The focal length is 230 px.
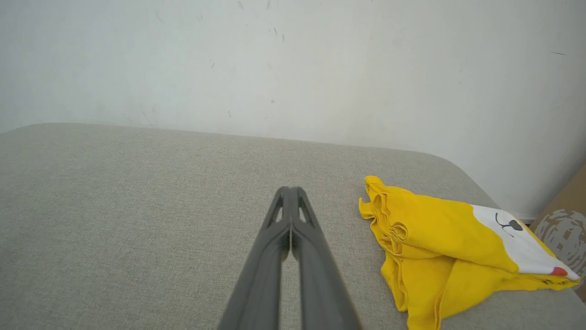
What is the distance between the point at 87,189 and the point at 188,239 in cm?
19.0

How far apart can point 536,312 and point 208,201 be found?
1.303ft

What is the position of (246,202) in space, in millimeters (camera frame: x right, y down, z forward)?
(-62, 53, 309)

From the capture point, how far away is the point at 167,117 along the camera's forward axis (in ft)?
2.211

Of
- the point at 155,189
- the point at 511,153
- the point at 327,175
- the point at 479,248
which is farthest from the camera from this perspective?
the point at 511,153

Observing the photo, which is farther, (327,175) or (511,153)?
(511,153)

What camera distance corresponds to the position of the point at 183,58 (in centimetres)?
57.5

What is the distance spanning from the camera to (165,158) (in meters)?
0.393

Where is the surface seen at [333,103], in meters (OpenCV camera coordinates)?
(0.110, -0.162, 0.605)

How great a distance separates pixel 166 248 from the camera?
24.6 centimetres

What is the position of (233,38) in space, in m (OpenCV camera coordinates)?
(-0.140, -0.301, 0.539)

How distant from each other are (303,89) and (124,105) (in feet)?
1.762

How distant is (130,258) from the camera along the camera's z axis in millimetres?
236

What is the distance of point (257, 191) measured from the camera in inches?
12.93

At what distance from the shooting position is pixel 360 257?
254 mm

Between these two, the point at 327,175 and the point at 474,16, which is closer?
the point at 327,175

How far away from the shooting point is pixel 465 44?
0.498m

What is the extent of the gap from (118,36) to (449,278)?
817 mm

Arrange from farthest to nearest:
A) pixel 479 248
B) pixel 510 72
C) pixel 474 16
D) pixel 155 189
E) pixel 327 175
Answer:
1. pixel 510 72
2. pixel 474 16
3. pixel 327 175
4. pixel 155 189
5. pixel 479 248

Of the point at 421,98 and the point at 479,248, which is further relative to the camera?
the point at 421,98

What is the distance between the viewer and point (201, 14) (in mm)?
516

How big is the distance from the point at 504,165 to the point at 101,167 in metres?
0.994

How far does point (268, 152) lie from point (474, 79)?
534mm
